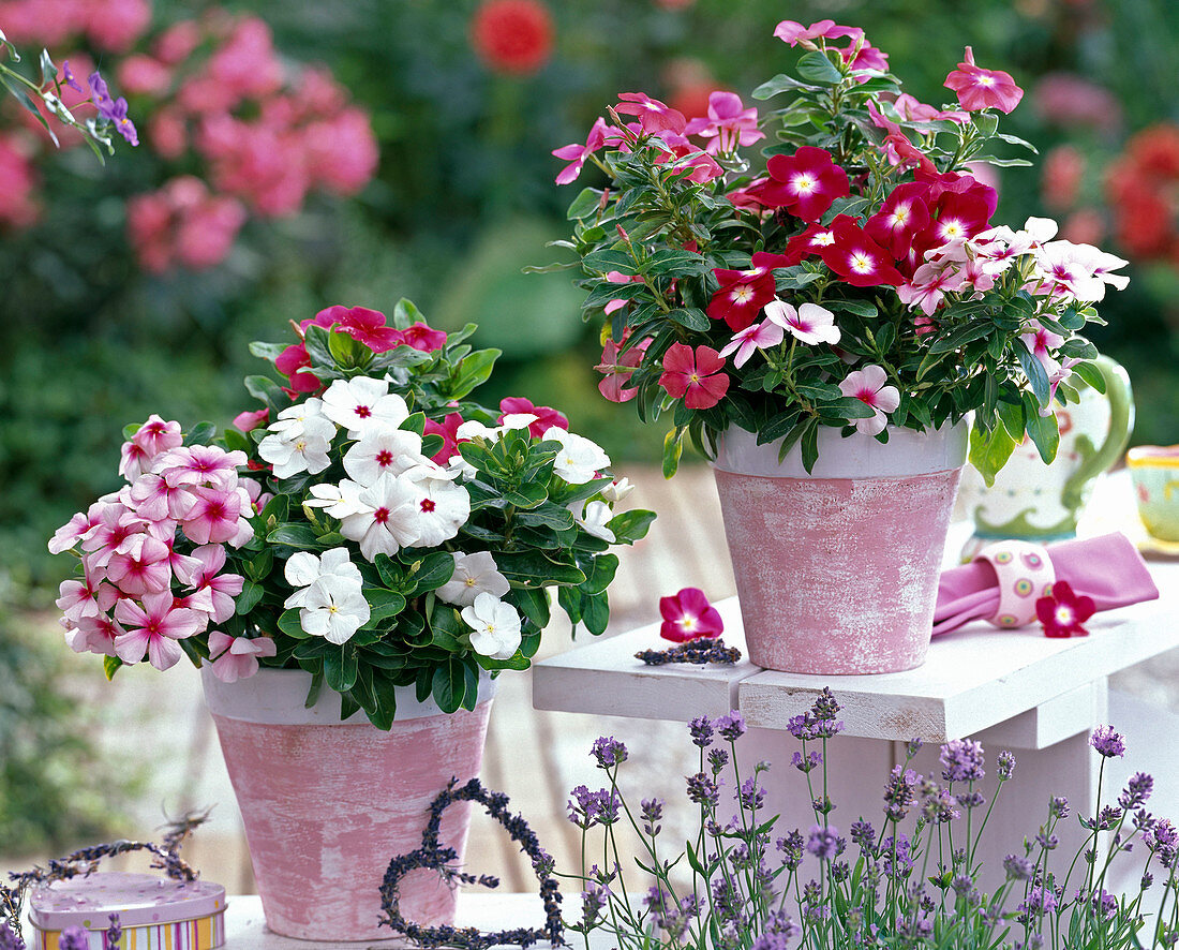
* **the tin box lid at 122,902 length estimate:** 10.4cm.
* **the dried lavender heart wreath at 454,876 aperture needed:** 9.1cm.
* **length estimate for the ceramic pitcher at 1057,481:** 14.9cm.
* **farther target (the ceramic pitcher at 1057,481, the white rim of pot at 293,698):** The ceramic pitcher.
